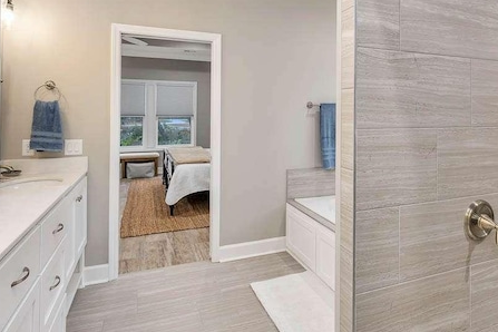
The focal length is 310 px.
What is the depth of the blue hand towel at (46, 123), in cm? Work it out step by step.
Edge pixels: (49, 100), (46, 151)
Physical span ~ 39.2 cm
Apparent span = sqrt((49 - 46)**2 + (151 - 100)**2) = 51 px
Depth = focal length * physical span / apparent span = 310 * 39.2 / 51 = 238.3 cm
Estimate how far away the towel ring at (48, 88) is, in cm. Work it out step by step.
Edge pixels: (33, 95), (63, 95)
Physical span ~ 23.4 cm
Apparent span = 63 - 33 = 30 px
Depth = focal length * physical span / apparent span = 310 * 23.4 / 30 = 241.8 cm
